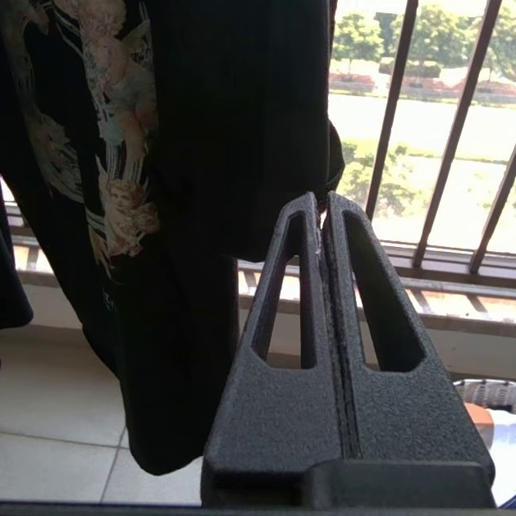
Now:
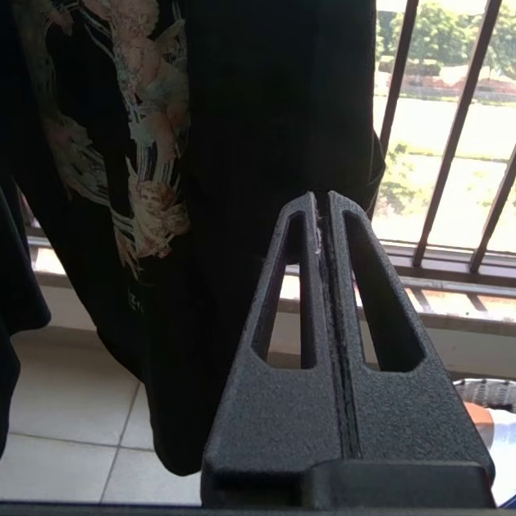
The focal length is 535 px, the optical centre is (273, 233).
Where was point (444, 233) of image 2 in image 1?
[443, 234]
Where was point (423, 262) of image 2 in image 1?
[423, 263]
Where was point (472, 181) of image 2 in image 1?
[472, 183]
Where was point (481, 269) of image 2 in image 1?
[480, 270]
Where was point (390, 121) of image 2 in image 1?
[390, 123]
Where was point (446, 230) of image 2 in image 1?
[446, 232]
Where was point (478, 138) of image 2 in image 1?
[478, 139]
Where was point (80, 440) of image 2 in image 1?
[80, 440]
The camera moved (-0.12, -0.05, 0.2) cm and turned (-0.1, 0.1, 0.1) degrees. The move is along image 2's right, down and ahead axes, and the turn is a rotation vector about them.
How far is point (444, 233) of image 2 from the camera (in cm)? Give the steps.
Same point in image 1: (443, 234)
Lens distortion: small
With the camera's turn undone = (443, 234) rotated by (0.1, -0.1, -0.1) degrees = (442, 233)
Disparity in x = 442 - 444 = -2 px, too small to triangulate
Depth by eye ≈ 127.8 cm
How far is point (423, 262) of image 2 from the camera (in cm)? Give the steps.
Same point in image 1: (423, 263)
Lens distortion: small
With the camera's turn undone = (423, 263) rotated by (0.1, -0.1, -0.1) degrees = (422, 262)
Disparity in x = 422 - 423 = -1 px, too small to triangulate
Depth by eye ≈ 126.0 cm
